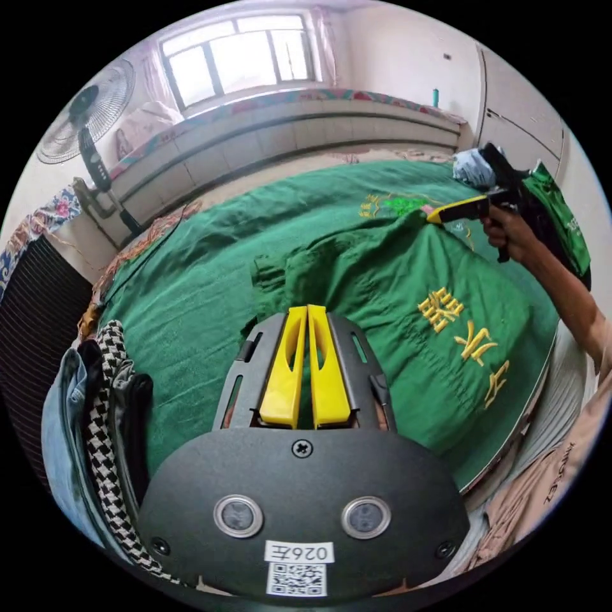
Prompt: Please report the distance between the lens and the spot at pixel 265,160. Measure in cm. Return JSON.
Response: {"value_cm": 110.6}

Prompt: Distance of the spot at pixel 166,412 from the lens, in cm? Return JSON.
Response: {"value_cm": 24.6}

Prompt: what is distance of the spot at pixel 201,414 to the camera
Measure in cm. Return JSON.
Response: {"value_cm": 24.4}

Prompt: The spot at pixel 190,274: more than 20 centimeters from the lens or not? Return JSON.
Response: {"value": true}

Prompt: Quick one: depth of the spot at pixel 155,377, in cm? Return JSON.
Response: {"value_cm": 28.2}

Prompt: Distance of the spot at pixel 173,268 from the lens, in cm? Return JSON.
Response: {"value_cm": 43.8}

